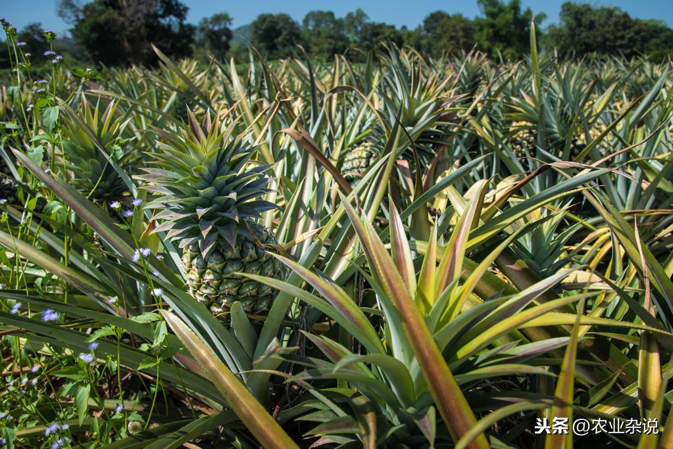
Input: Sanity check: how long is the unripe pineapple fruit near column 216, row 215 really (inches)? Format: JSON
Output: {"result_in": 11.8}
